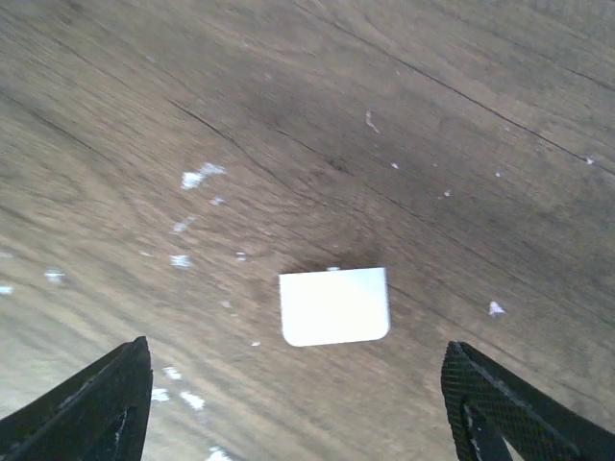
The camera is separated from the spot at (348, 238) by 20.2 cm.
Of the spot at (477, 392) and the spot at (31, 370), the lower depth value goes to the spot at (477, 392).
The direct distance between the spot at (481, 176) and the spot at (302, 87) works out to 11.4 cm.
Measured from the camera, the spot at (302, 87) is 21.0 cm away.
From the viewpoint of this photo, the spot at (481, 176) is 21.3 cm away.
